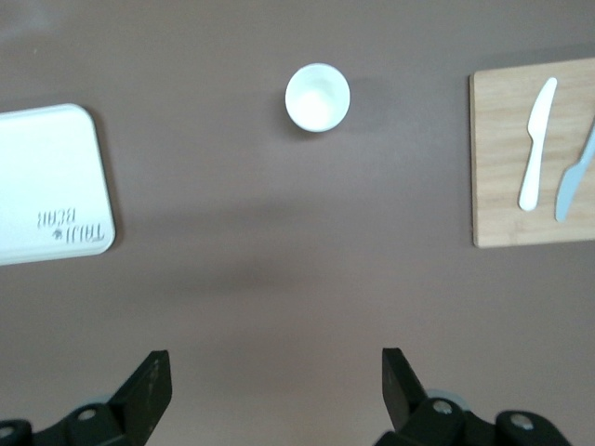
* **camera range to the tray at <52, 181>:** 53.9 centimeters
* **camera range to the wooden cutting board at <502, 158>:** 48.5 centimeters
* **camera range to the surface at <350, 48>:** 49.2 centimeters
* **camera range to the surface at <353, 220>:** 52.4 centimeters
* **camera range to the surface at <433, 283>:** 53.0 centimeters
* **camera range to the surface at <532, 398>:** 54.6 centimeters
